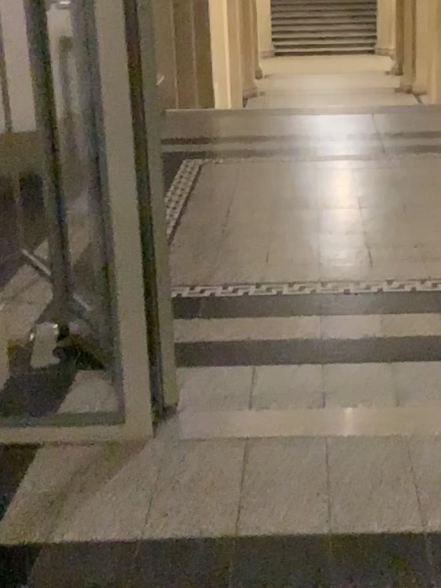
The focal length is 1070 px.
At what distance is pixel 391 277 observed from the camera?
12.6ft

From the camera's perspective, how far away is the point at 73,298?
11.7 feet

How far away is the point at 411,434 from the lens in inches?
106

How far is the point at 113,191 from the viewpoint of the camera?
2621 millimetres

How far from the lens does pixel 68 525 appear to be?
2391mm

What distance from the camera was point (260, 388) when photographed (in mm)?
2994

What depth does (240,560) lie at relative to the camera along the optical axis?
7.27 feet

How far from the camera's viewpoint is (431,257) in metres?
4.02

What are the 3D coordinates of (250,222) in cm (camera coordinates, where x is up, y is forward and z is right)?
(31, 454, 13)

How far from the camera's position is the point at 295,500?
7.99 feet
